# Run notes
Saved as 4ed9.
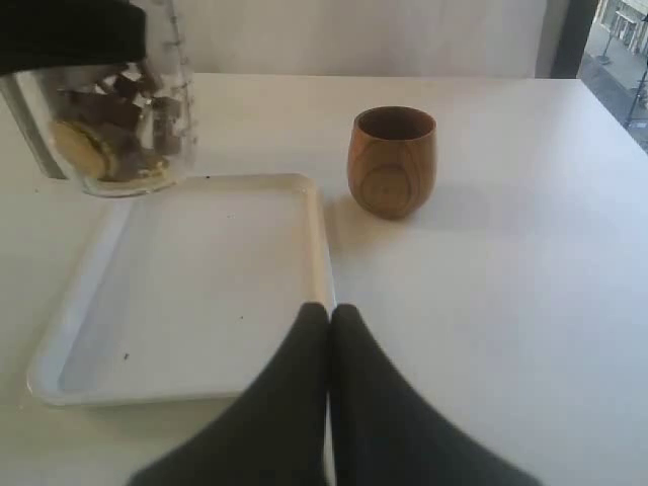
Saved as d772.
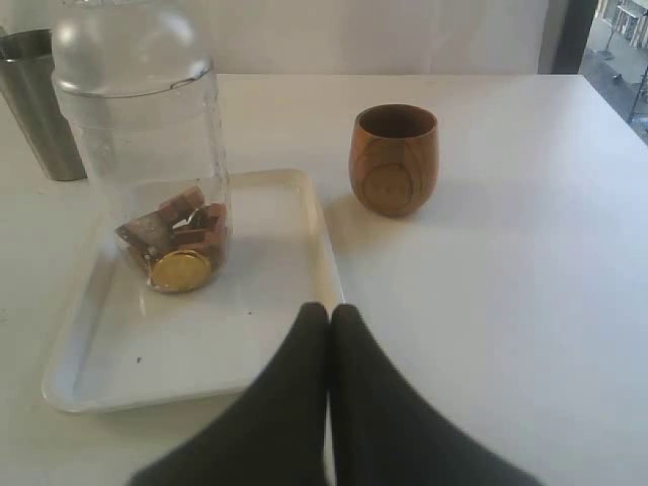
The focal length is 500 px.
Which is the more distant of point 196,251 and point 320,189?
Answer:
point 320,189
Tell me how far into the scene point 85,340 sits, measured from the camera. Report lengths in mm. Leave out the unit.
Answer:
340
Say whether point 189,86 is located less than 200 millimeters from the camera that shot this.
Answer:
no
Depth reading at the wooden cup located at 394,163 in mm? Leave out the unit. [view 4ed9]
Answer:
413
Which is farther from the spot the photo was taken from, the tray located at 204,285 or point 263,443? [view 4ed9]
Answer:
tray located at 204,285
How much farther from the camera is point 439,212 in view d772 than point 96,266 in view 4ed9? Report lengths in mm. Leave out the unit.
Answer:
64
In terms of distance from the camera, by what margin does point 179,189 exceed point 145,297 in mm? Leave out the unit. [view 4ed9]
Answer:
122
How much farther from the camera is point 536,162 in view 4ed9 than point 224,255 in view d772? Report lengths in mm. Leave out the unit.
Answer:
154
